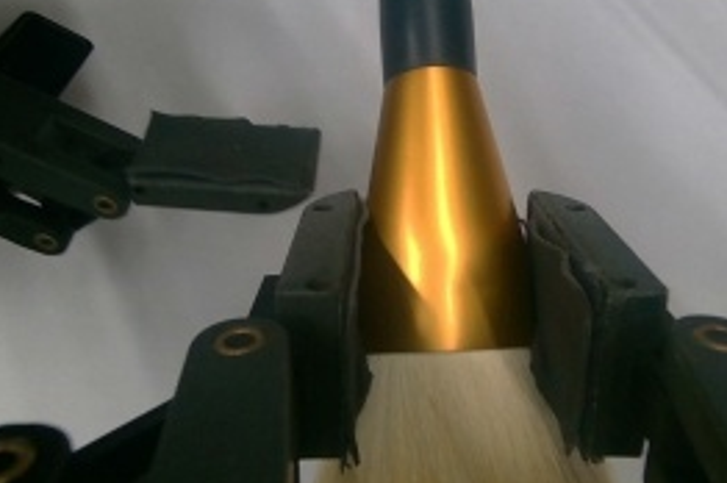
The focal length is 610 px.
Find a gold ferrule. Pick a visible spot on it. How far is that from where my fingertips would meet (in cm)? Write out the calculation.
Where the fingertips would meet: pixel (440, 237), depth ≈ 11.2 cm
Gold ferrule: pixel (445, 265), depth ≈ 9.1 cm
Forward = object depth − fingertip depth = 9.1 − 11.2 = -2.1 cm
Right of the fingertips ≈ -0.1 cm
Down from the fingertips ≈ 0.3 cm
Straight-line distance = √(forward² + right² + down²) = √((-2.1)² + (-0.1)² + 0.3²) = 2.1 cm
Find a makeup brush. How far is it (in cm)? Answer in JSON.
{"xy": [464, 470], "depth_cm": 7.8}
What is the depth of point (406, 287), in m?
0.09
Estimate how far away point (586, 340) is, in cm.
7.4
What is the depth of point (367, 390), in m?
0.09
